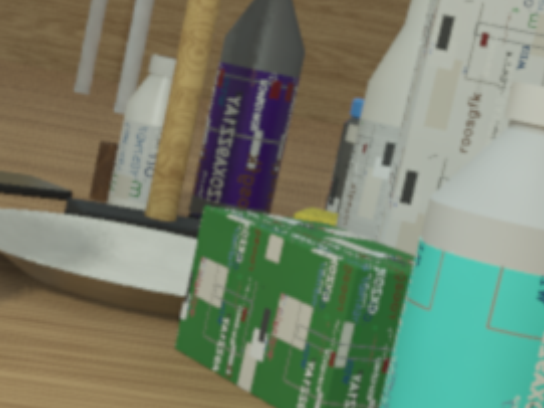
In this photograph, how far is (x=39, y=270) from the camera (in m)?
0.797

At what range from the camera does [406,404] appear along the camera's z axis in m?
0.543

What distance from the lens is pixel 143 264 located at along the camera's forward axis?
3.038ft

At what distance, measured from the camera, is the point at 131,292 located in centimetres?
77.4

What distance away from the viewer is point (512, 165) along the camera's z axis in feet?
1.758

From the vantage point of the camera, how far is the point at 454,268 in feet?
1.748

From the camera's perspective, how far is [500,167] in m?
0.537
